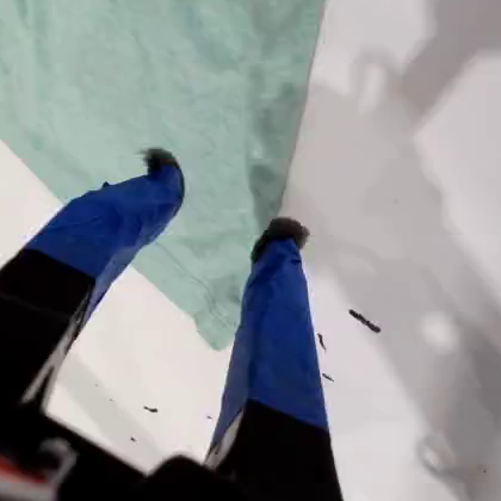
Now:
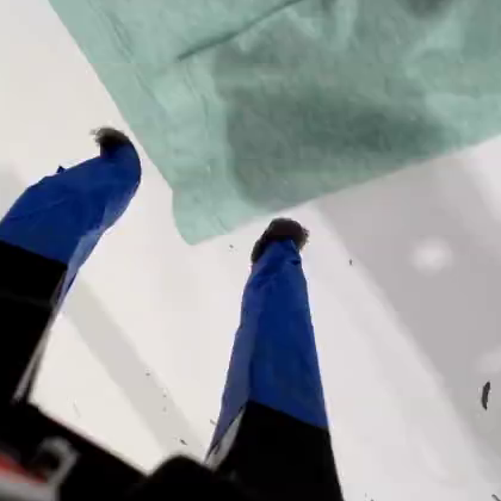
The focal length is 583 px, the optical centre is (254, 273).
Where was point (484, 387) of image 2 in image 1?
hidden
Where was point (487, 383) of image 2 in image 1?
hidden
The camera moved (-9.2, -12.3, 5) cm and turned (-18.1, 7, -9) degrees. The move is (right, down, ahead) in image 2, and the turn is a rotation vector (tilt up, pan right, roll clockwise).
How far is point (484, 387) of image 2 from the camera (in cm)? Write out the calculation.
Match in image 1: hidden, so can't triangulate
Depth: about 19.8 cm
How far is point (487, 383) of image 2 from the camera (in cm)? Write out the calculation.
Match in image 1: hidden, so can't triangulate
Depth: about 19.7 cm
